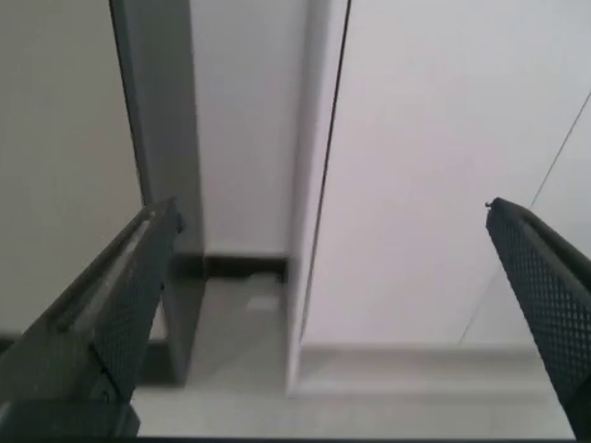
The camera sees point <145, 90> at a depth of 399 millimeters.
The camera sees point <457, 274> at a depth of 536 millimeters.
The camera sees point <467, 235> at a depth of 493 millimeters.
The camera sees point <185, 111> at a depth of 587 millimeters.
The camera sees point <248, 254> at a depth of 876 millimeters.
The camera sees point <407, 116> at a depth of 392 millimeters.
